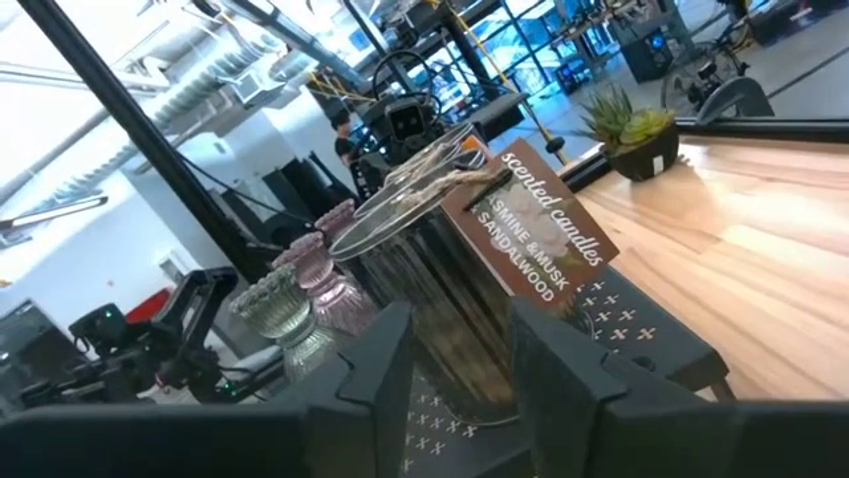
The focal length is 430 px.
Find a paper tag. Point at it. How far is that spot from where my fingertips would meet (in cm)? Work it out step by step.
Where the fingertips would meet: pixel (461, 315), depth ≈ 10.9 cm
Paper tag: pixel (528, 227), depth ≈ 14.6 cm
Forward = object depth − fingertip depth = 14.6 − 10.9 = 3.7 cm
Right of the fingertips ≈ 2.6 cm
Down from the fingertips ≈ -2.3 cm
Distance = √(forward² + right² + down²) = √(3.7² + 2.6² + (-2.3)²) = 5.1 cm
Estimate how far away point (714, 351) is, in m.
0.144
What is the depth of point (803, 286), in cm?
30.8
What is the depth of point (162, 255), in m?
5.052
